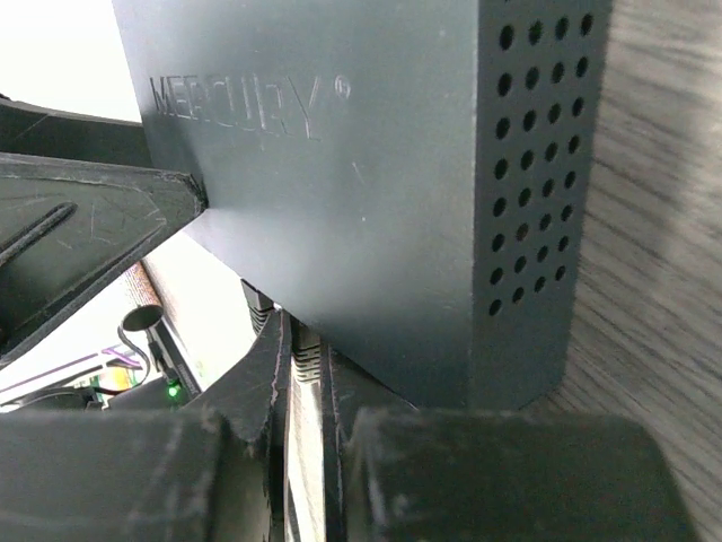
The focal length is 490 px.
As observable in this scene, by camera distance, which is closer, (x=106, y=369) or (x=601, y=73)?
(x=601, y=73)

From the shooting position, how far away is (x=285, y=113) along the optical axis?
91 mm

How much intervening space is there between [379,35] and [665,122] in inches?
1.51

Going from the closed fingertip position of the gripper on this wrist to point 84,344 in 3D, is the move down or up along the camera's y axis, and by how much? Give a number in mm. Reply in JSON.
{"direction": "down", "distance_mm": 88}

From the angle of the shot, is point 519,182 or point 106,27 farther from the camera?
point 106,27

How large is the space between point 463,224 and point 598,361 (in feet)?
0.127

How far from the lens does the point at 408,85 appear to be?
0.213 feet

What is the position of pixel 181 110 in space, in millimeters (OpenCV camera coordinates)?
(-52, -46, 135)

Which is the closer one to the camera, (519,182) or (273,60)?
(519,182)

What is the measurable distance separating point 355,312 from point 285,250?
0.026m

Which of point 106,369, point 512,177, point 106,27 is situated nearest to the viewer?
point 512,177

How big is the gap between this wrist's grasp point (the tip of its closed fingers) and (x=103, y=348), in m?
0.648

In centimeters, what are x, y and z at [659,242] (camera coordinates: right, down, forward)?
(4.1, -0.4, 7.1)

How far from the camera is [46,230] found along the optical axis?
0.128 meters

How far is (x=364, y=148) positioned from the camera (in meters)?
0.077

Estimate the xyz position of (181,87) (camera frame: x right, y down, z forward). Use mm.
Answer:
(-49, -50, 129)

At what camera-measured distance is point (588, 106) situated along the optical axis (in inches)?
2.73

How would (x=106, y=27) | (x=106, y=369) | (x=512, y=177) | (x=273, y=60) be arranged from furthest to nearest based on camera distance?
(x=106, y=369)
(x=106, y=27)
(x=273, y=60)
(x=512, y=177)

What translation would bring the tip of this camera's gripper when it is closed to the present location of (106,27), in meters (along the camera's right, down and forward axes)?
(-0.133, -0.160, 0.124)

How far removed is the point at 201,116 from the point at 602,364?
0.108m

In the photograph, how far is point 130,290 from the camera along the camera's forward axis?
0.412 m

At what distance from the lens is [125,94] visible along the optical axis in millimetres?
289

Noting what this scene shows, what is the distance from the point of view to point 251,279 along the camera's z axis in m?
0.138

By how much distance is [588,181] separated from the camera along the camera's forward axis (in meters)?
0.075

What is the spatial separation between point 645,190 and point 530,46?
2.7cm

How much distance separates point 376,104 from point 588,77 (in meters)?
0.028

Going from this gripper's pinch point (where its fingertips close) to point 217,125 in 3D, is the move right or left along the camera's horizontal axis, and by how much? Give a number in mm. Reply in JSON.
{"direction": "left", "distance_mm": 20}
